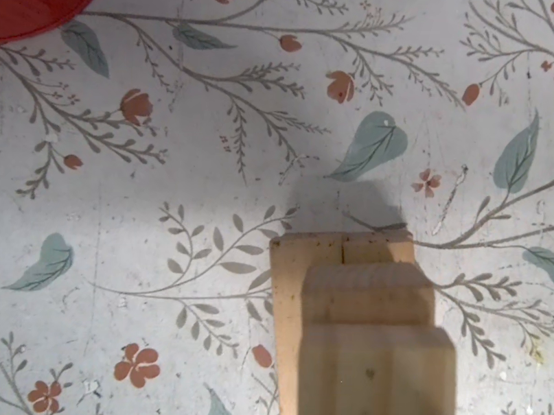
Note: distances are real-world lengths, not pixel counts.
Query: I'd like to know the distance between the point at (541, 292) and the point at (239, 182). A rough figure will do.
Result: About 13 cm
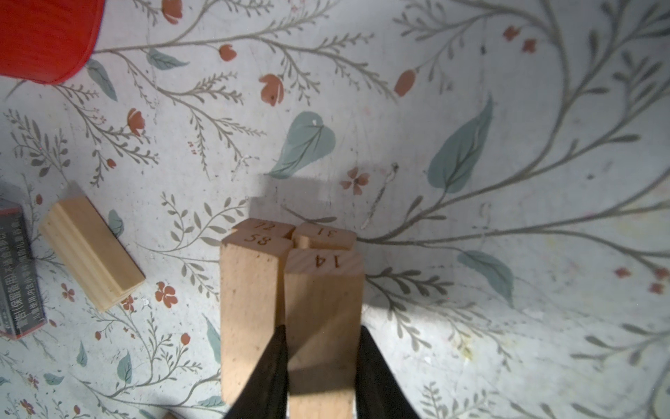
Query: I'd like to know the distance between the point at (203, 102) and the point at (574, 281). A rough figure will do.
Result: About 16 cm
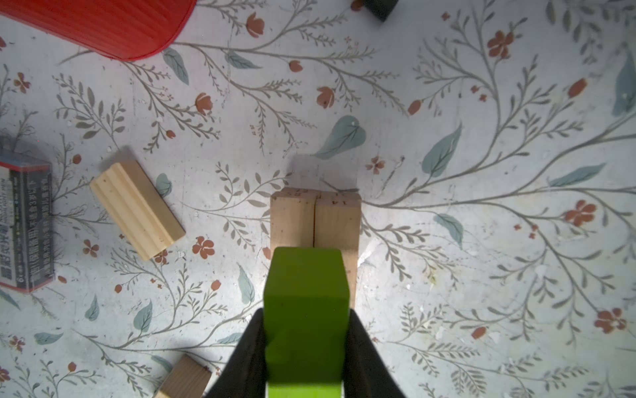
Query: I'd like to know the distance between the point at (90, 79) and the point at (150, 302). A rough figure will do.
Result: About 16 cm
